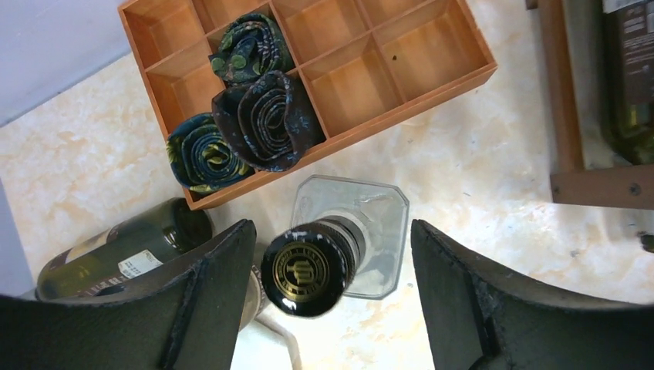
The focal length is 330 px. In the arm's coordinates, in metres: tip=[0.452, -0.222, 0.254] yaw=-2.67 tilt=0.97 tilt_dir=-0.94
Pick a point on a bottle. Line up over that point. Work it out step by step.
Bottle: pixel (314, 254)
Where the gripper would land: (332, 228)
Gap right in the image ≈ 0.005 m (measured parallel to the ground, though from here the point appears left of the landing spot)
Gap up in the image ≈ -0.006 m
Image right, in the arm's axes = (cos(yaw), sin(yaw)) = (cos(-2.67), sin(-2.67)) = (-0.891, -0.454)
Image up, in the arm's axes = (-sin(yaw), cos(yaw)) = (0.454, -0.891)
Move = gap right × image right + gap up × image up = 0.005 × (-0.891, -0.454) + (-0.006) × (0.454, -0.891) = (-0.007, 0.003) m
New position = tip + move = (0.452, -0.222) + (-0.007, 0.003) = (0.445, -0.219) m
Length of the move = √((-0.007)² + 0.003²) = 0.008 m
Lined up before moving (within 0.02 m)? 0.008 < 0.02, so yes
